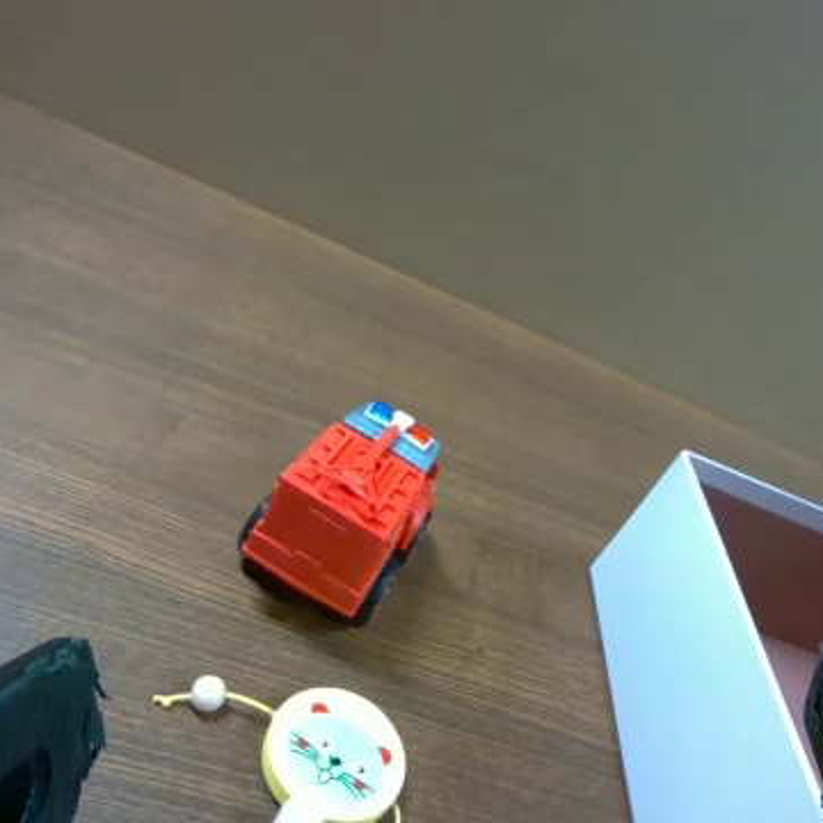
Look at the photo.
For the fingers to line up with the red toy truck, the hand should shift 0.039 metres left.
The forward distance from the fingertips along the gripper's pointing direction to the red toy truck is 0.153 metres.
